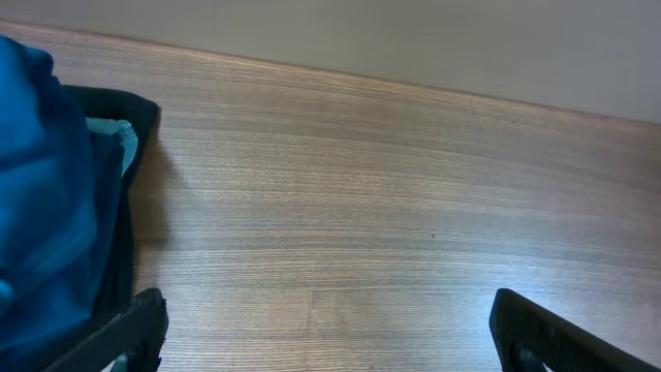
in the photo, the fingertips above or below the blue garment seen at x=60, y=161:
below
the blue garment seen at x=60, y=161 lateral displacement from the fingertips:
20.1 cm to the left
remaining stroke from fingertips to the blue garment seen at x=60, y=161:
15.8 cm
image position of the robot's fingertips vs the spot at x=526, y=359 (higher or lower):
higher
